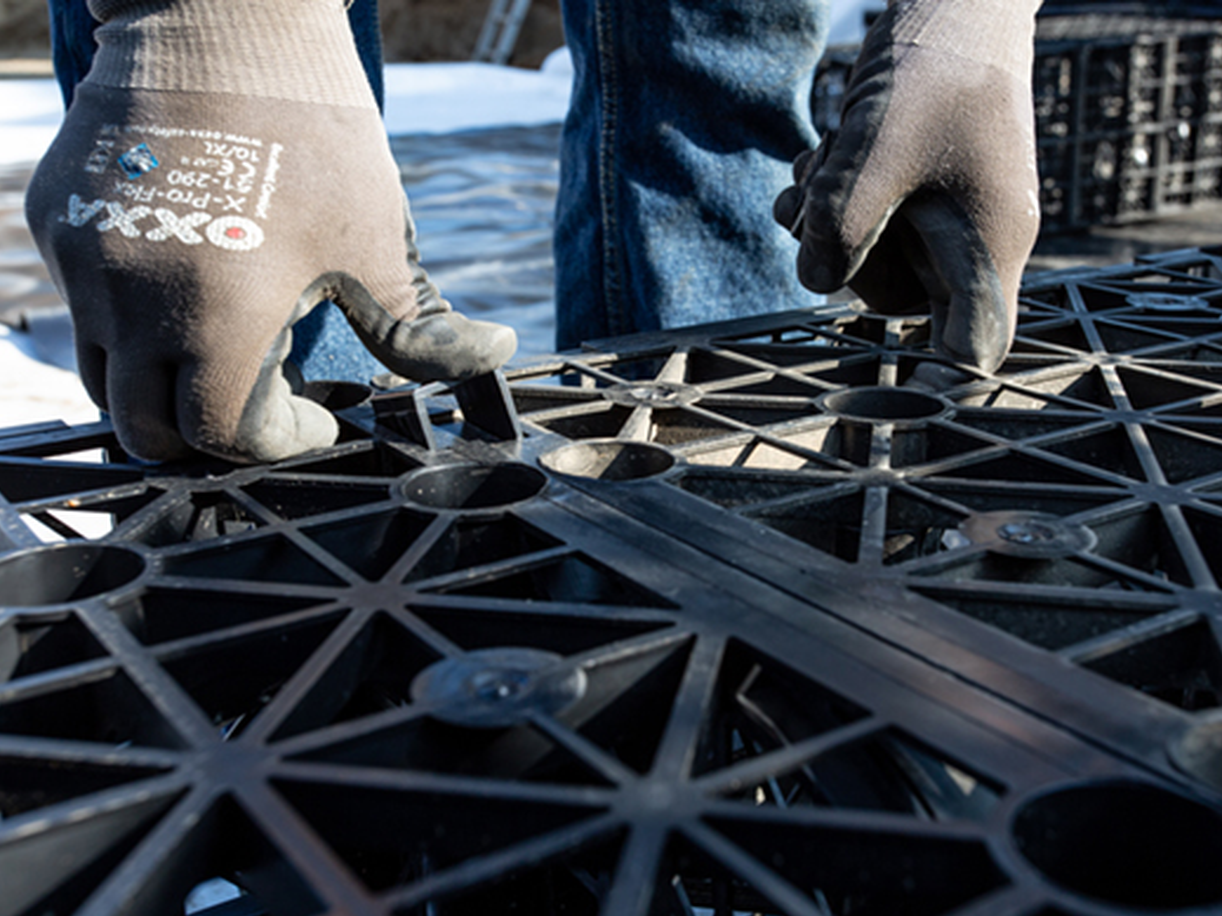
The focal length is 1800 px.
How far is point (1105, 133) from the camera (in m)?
2.298
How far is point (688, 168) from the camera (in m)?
1.010
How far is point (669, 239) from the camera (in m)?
1.020
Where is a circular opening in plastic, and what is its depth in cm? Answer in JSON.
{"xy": [1136, 846], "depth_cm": 45.7}
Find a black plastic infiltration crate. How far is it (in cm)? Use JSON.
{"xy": [1121, 116], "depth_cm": 230.4}
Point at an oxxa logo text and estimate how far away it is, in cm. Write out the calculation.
Pixel: (165, 224)
Opposite edges: (67, 210), (264, 239)
Apparent span = √((264 - 67)² + (239 - 210)²) = 199 px
Real span ≈ 6.8 cm
Depth = focal length × real span / apparent span = 1800 × 6.8 / 199 = 61.5 cm
